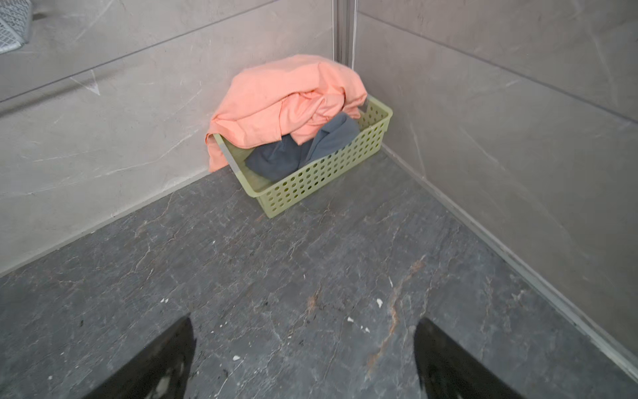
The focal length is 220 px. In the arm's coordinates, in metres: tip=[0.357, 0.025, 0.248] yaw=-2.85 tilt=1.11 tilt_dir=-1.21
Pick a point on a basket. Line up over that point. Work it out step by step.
Basket: pixel (280, 194)
Where the gripper would land: (326, 360)
Gap right in the picture ~ -0.062 m
Gap up in the picture ~ 0.212 m
Picture right, in the arm's axes = (cos(yaw), sin(yaw)) = (cos(-2.85), sin(-2.85)) = (-0.958, -0.287)
Picture up, in the arm's axes = (-sin(yaw), cos(yaw)) = (0.287, -0.958)
Move = gap right * picture right + gap up * picture up = -0.062 * (-0.958, -0.287) + 0.212 * (0.287, -0.958) = (0.120, -0.185) m
Target = tip + move = (0.357, 0.025) + (0.120, -0.185) = (0.477, -0.160) m
Distance to move = sqrt(0.120**2 + (-0.185)**2) = 0.221 m
Lined up to begin with (within 0.02 m)? 0.221 >= 0.02, so no
